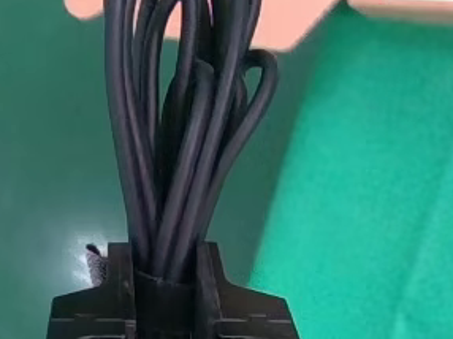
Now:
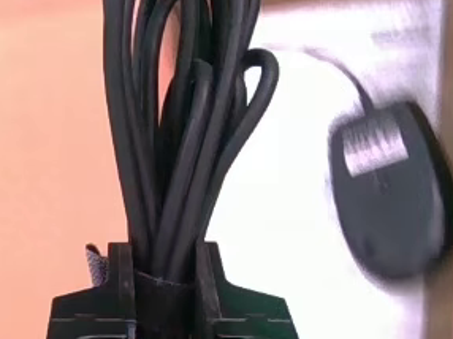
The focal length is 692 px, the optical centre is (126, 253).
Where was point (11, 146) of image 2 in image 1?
out of view
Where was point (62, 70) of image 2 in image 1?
out of view
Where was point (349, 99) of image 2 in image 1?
out of view
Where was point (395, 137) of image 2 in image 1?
out of view
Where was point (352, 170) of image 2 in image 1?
out of view
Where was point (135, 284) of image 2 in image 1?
on the gripper
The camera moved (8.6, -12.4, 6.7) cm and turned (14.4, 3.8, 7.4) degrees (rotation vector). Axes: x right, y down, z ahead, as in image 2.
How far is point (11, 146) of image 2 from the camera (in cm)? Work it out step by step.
In image 1: out of view, so can't triangulate
Depth by eye ~ 47.7 cm
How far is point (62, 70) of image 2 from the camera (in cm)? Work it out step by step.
In image 1: out of view, so can't triangulate
Depth by eye ~ 45.7 cm
